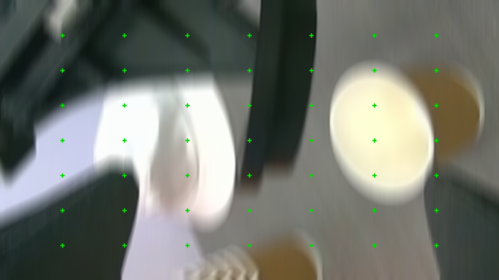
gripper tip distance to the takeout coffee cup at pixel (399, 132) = 7.6 in
